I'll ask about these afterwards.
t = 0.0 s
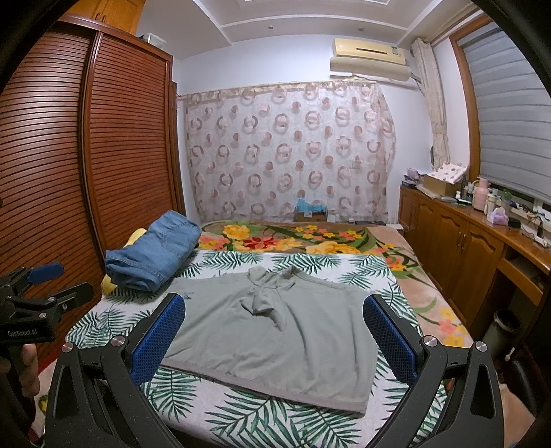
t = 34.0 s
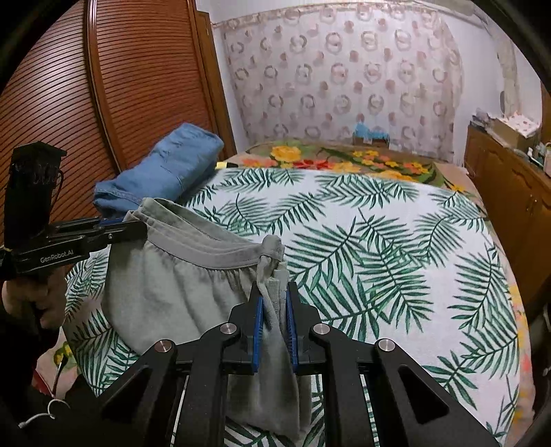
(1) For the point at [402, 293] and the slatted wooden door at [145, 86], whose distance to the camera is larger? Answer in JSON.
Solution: {"answer": "slatted wooden door at [145, 86]"}
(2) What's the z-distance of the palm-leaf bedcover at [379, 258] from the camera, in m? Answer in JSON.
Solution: {"answer_m": 0.22}
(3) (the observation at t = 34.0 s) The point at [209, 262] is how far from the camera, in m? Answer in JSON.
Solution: {"answer_m": 0.18}
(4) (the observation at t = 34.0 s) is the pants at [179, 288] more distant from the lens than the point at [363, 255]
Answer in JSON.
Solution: {"answer": false}
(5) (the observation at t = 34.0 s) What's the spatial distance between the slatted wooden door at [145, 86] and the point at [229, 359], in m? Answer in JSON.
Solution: {"answer_m": 1.14}
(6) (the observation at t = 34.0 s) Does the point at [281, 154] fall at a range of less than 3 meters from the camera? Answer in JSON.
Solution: {"answer": true}
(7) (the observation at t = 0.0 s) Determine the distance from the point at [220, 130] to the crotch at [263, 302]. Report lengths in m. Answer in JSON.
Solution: {"answer_m": 2.26}
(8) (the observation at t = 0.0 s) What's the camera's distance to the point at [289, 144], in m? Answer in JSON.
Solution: {"answer_m": 2.05}
